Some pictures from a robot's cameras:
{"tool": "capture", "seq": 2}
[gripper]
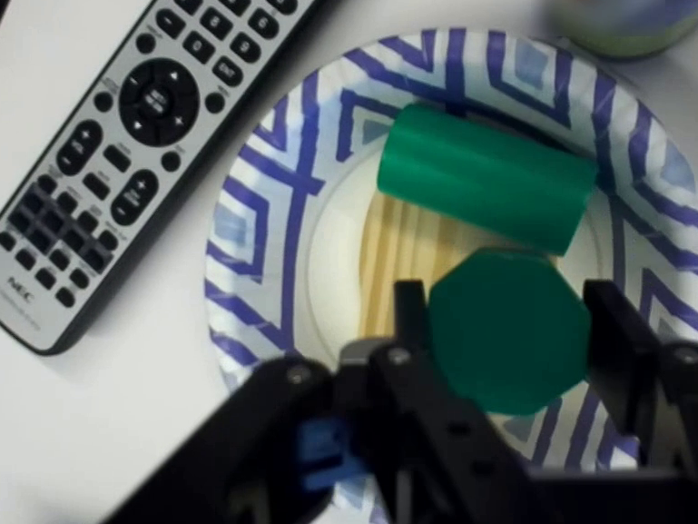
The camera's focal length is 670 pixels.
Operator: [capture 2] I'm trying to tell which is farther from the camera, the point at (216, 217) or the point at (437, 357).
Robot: the point at (216, 217)
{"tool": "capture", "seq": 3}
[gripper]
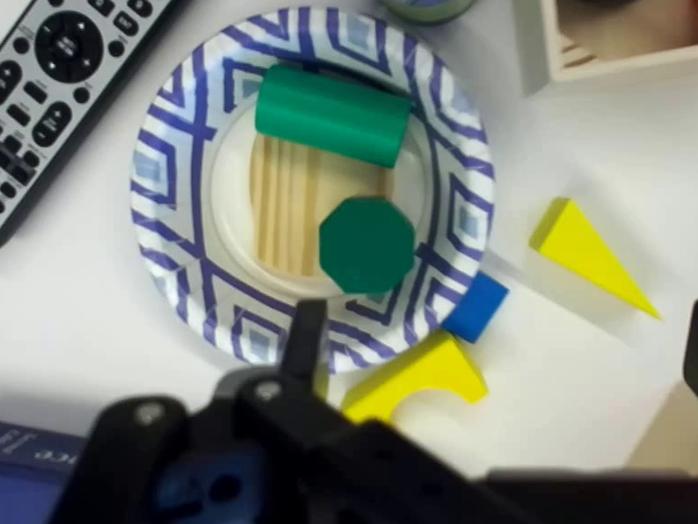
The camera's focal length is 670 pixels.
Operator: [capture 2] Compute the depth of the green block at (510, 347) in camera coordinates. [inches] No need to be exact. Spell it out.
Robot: six inches
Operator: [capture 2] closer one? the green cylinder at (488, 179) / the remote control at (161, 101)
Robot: the green cylinder
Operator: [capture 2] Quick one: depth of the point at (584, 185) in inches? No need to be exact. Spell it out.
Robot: seven inches
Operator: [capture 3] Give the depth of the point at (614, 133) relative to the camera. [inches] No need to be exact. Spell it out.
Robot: twelve inches
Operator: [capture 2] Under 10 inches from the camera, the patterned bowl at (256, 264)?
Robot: yes
